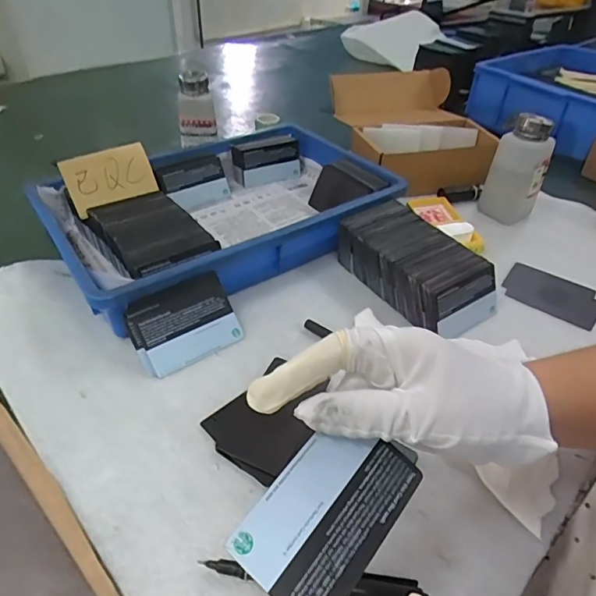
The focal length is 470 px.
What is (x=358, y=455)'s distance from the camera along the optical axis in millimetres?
225

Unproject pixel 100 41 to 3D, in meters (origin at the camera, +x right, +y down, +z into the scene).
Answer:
(-0.606, -0.785, 1.442)

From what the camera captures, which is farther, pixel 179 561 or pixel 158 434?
pixel 158 434

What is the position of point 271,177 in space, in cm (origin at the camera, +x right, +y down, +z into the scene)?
(-3.6, -16.7, 65.4)

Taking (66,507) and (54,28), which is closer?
(66,507)

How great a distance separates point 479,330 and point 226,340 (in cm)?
23.5

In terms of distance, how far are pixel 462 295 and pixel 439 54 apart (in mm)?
667

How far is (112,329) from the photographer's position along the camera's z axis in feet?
1.420

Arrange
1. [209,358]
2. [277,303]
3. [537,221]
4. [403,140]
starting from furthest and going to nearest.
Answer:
[403,140] > [537,221] > [277,303] > [209,358]

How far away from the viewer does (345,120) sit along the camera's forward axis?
0.735m

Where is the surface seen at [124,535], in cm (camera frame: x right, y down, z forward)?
(-11.0, 15.1, 29.9)

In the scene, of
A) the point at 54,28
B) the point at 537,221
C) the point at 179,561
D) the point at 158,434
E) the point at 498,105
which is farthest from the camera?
the point at 54,28

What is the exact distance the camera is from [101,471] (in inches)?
13.03

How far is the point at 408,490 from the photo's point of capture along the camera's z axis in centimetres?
22.5

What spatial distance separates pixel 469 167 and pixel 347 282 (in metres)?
0.262

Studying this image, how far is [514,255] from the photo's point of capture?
0.533 m

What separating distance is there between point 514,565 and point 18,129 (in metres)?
0.972

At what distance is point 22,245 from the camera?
520mm

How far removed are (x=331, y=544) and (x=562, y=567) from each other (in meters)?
0.301

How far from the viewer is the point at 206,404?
1.241 feet

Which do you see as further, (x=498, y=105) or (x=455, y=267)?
(x=498, y=105)

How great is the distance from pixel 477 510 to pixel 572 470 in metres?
0.081

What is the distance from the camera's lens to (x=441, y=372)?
230 mm
